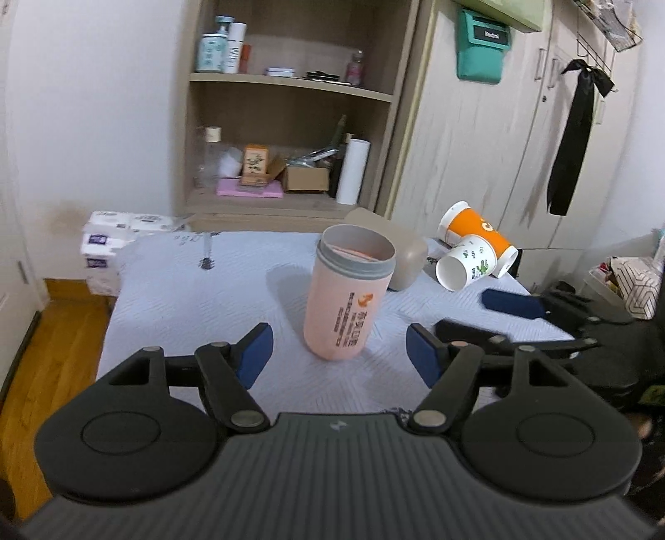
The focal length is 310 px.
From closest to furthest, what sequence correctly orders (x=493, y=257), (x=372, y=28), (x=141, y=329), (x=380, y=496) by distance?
(x=380, y=496)
(x=141, y=329)
(x=493, y=257)
(x=372, y=28)

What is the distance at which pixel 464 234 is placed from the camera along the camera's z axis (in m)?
0.490

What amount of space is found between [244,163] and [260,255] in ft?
1.701

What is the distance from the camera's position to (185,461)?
4.4cm

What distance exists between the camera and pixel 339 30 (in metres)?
0.747

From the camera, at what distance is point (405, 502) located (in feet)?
0.124

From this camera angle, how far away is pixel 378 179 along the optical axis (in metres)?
0.762

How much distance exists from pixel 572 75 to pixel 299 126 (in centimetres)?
90.0

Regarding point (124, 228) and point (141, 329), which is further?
point (124, 228)

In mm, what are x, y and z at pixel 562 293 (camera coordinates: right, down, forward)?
(189, 30, 208)

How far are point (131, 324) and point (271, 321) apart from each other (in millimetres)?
146

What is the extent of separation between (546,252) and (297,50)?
1.157 m

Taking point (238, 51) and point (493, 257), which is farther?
point (238, 51)

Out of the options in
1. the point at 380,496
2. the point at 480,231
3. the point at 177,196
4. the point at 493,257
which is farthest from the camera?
the point at 177,196

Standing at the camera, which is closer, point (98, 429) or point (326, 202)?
point (98, 429)

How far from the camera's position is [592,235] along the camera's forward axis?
1104 millimetres

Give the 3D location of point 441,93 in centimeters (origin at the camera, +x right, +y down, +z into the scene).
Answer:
(23.8, -37.0, 60.1)

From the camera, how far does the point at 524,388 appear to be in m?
0.064

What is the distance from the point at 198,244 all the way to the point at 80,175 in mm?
889

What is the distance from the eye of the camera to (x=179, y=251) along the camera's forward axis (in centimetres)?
37.1

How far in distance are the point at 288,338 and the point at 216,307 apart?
0.277 ft

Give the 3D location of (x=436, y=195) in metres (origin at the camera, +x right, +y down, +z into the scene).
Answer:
(0.255, -0.157, 0.748)

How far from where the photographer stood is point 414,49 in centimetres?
57.8
